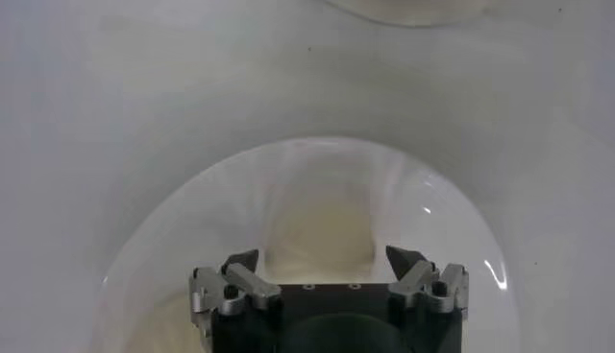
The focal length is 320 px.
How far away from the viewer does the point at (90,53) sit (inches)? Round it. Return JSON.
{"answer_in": 8}
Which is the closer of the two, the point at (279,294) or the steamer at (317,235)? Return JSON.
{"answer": "point at (279,294)"}
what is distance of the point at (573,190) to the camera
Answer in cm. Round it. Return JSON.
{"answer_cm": 28}
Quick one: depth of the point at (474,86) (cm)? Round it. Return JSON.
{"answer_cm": 26}
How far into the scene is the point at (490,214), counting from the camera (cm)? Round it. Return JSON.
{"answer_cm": 27}
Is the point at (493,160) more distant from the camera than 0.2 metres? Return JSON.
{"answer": true}
